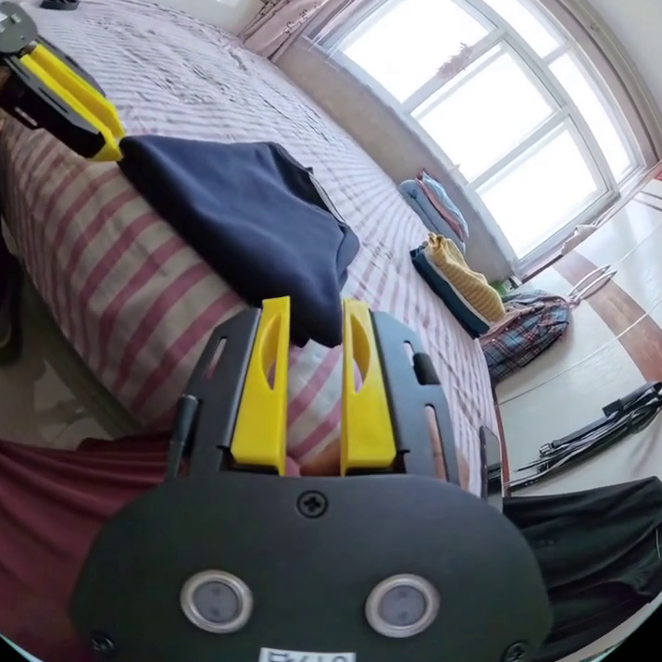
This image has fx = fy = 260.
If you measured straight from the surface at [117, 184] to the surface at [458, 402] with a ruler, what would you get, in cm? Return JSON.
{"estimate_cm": 63.4}
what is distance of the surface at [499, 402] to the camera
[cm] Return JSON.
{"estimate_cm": 133.8}
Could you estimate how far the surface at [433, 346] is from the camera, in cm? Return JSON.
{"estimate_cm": 52.7}
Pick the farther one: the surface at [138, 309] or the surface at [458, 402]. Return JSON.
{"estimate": "surface at [458, 402]"}
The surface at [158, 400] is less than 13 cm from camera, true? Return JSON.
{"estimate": false}
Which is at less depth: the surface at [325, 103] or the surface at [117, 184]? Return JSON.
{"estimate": "surface at [117, 184]"}
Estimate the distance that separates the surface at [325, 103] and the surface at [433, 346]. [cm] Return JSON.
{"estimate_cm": 227.2}
